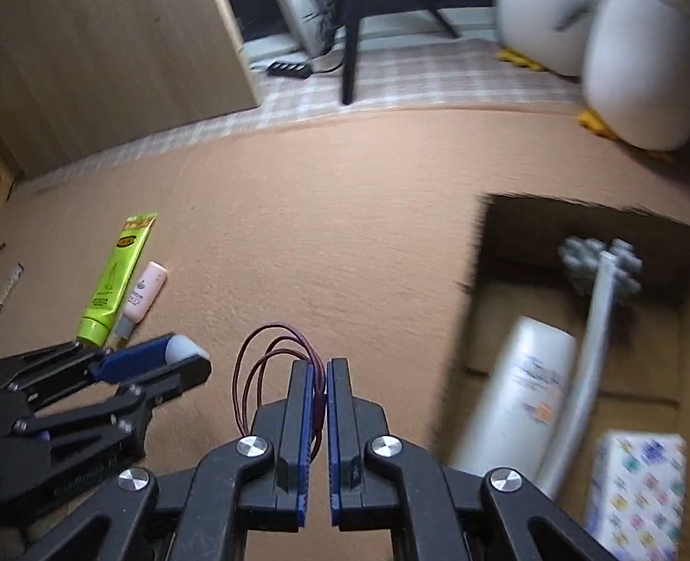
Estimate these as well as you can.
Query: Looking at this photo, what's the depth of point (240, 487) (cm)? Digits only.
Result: 6.8
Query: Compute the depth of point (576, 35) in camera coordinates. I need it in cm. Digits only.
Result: 25.4
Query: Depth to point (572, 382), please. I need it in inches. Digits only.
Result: 7.2
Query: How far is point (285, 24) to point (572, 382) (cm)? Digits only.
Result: 53.8
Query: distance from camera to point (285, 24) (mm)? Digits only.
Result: 451
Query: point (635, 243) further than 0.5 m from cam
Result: No.
